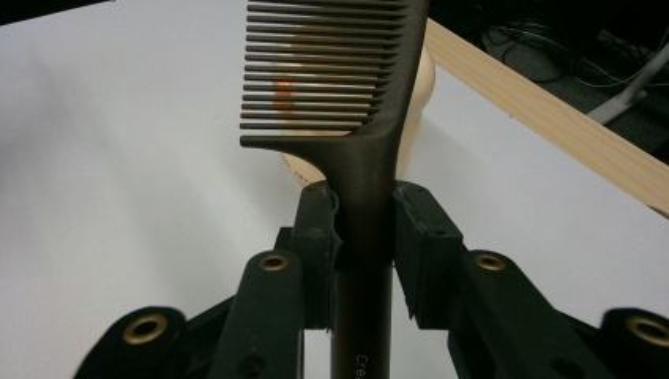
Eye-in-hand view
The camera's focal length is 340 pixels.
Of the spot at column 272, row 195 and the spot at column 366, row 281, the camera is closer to the spot at column 366, row 281.
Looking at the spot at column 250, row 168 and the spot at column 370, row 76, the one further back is the spot at column 250, row 168.
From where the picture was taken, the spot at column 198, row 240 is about 23.5 centimeters away.
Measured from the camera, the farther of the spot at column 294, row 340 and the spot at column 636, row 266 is the spot at column 636, row 266.
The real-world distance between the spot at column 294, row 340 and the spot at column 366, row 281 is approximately 4.7 centimeters.
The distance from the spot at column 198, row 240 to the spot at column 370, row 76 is 18.4 centimeters.
